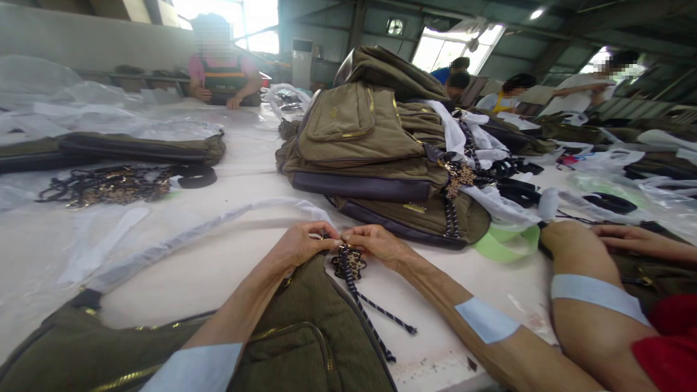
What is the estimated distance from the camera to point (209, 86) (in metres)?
1.25

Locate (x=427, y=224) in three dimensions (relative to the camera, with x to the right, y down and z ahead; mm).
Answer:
(149, 68, 400)

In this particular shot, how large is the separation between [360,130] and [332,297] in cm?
31.6

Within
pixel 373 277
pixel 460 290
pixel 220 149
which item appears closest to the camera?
pixel 460 290

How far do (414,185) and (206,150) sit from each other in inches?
22.23

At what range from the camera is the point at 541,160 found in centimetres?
95.2

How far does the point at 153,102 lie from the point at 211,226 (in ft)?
4.47

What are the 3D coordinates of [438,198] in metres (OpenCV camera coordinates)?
(0.183, 0.005, 0.427)

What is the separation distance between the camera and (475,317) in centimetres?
27.0

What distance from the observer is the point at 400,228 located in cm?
40.2

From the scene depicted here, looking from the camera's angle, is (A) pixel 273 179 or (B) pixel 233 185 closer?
(B) pixel 233 185

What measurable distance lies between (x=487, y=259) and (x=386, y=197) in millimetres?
252

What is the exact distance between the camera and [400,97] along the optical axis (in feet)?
1.50

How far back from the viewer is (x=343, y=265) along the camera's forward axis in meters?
0.32

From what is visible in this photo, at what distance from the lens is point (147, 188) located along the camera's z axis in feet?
1.37

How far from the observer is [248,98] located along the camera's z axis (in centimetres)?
117.9

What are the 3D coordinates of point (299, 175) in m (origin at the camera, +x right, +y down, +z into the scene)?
(-0.098, -0.055, 0.386)

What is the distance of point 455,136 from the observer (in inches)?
15.57

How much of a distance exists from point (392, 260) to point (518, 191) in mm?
563

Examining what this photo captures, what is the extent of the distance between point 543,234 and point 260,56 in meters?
7.53

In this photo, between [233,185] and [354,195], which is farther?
[233,185]

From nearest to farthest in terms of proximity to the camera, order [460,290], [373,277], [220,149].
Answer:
[460,290], [373,277], [220,149]
